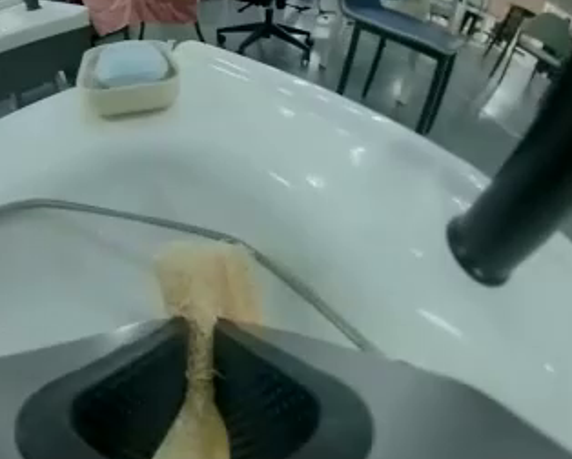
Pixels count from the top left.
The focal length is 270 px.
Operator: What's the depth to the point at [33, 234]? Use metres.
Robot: ~0.115 m.
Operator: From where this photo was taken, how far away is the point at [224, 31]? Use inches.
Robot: ~56.8 in.
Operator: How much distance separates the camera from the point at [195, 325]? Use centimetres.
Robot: ~10.5 cm.
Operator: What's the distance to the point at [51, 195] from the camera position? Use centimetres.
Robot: ~11.5 cm.
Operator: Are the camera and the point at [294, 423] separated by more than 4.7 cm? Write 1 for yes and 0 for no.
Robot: 1
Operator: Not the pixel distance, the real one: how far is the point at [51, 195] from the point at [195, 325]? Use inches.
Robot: ~4.3 in.
